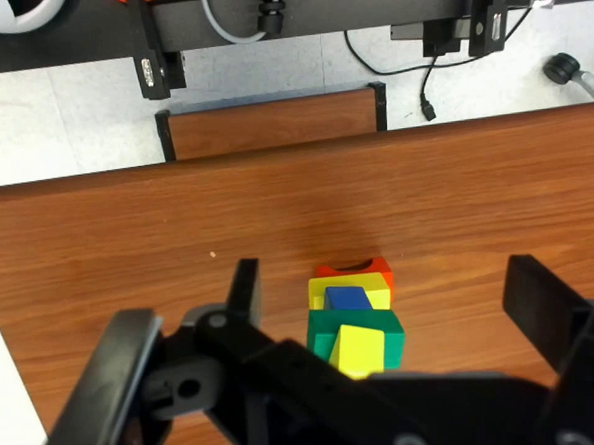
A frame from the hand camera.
Between the spot at pixel (536, 103) and the spot at pixel (396, 324), the nearer to the camera turns out to be the spot at pixel (396, 324).
Measured point to point, the spot at pixel (396, 324) and the spot at pixel (313, 261) are 4.5 inches apart.
Out of the spot at pixel (284, 181) and the spot at pixel (335, 42), the one further from the camera is the spot at pixel (335, 42).
The spot at pixel (440, 417) is at a depth of 3.3 inches.
The distance from the camera to the spot at pixel (313, 261) is 15.5 inches.
The distance between the lens and the spot at pixel (476, 79) is 39.6 inches.
Measured in 3D, the distance from the spot at pixel (476, 79) to the spot at pixel (440, 417) is 41.5 inches.
